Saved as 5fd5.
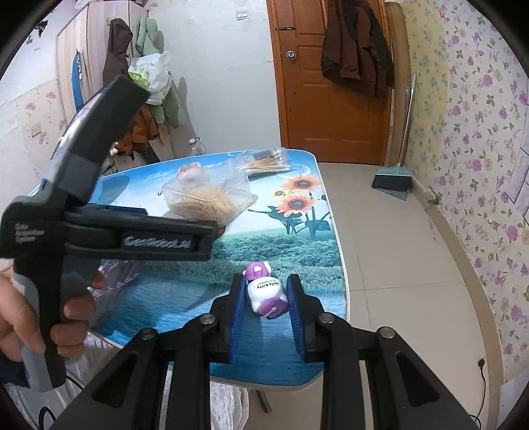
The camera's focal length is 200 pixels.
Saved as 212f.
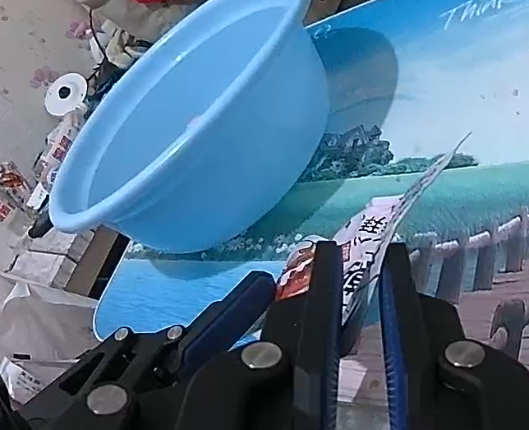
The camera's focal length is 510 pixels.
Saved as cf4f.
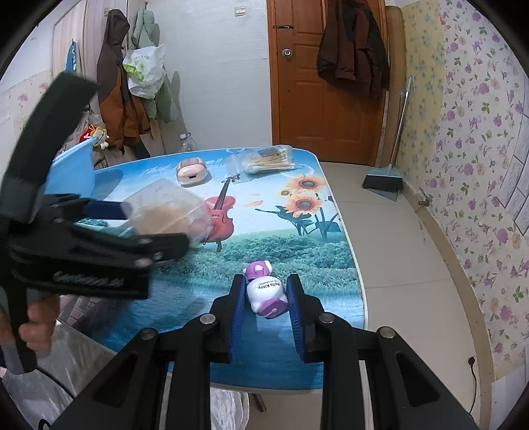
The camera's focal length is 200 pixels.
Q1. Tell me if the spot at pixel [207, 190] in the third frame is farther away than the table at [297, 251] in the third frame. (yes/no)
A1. yes

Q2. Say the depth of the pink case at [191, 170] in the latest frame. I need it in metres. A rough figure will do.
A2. 0.24 m

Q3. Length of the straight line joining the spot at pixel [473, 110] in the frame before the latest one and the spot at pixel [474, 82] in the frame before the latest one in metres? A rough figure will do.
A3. 0.03 m

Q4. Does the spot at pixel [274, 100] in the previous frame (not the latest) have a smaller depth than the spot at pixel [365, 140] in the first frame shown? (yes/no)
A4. yes

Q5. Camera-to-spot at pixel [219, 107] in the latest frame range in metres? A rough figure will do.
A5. 1.37 m

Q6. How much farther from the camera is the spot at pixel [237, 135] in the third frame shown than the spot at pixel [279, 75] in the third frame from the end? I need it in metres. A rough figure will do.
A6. 0.36 m

